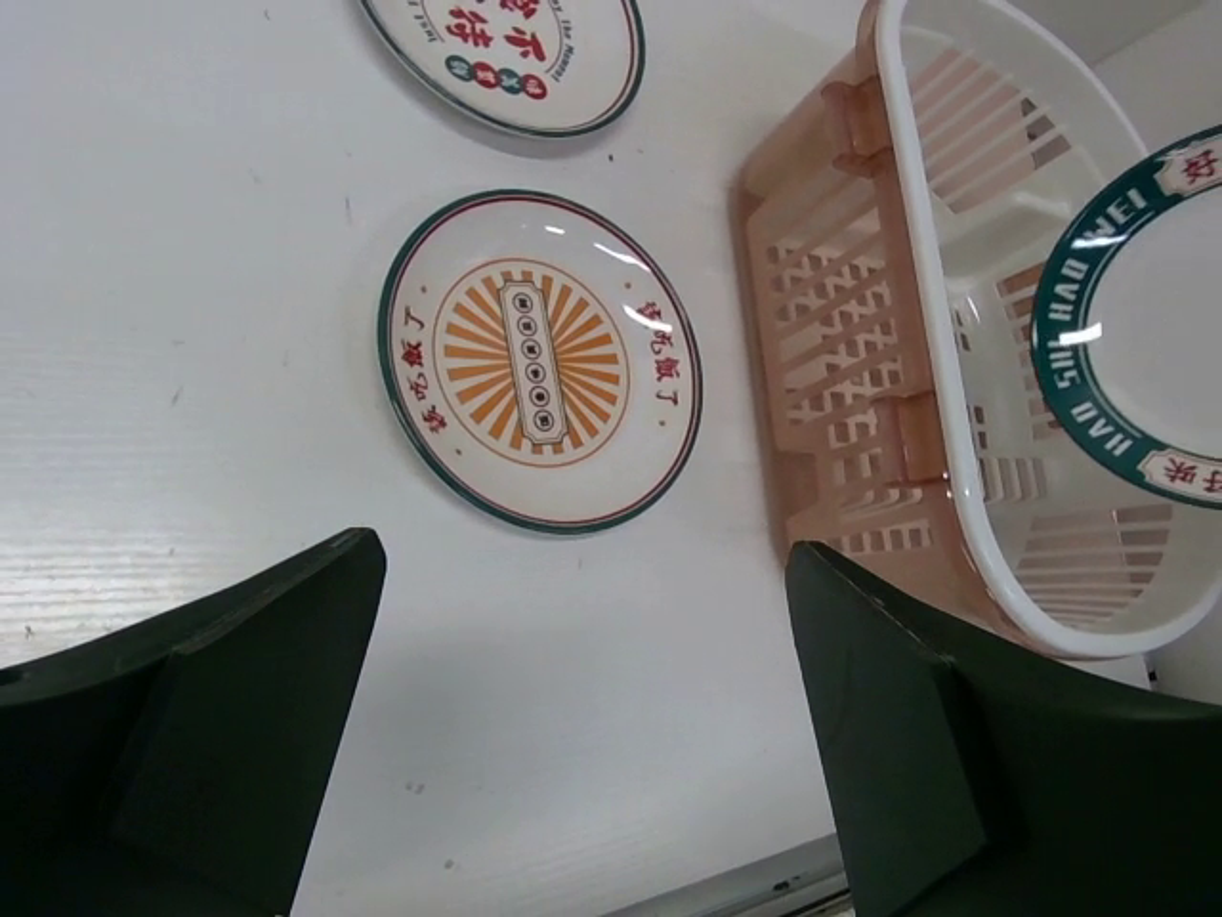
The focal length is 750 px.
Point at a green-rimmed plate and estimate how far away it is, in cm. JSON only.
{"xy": [1127, 335], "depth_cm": 41.0}
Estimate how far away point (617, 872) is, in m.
0.396
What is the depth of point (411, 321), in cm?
38.9
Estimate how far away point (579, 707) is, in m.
0.403
